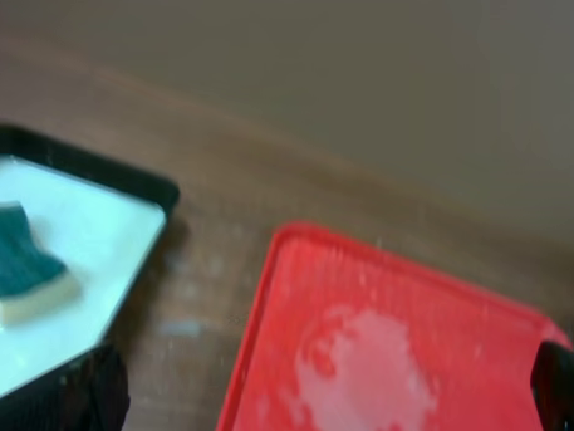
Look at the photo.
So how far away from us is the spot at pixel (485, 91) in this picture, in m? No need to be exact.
0.55 meters.

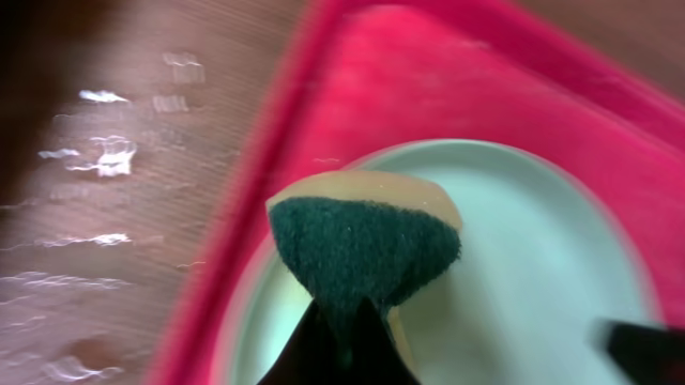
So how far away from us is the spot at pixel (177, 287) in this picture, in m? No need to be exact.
0.13 meters.

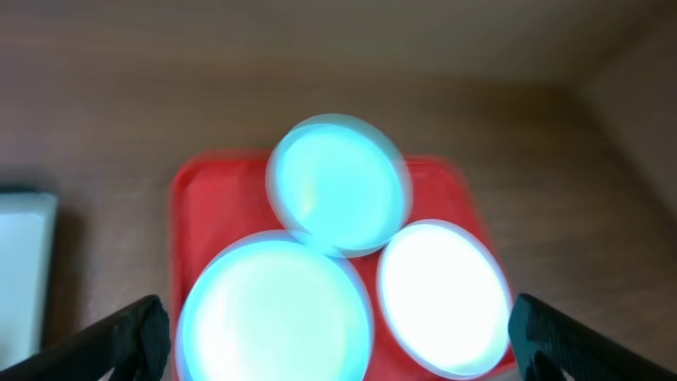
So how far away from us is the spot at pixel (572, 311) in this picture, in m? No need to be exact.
0.48 meters.

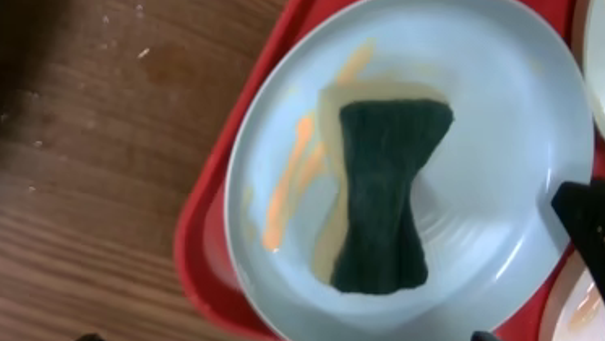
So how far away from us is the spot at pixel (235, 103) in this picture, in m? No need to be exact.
0.22 meters.

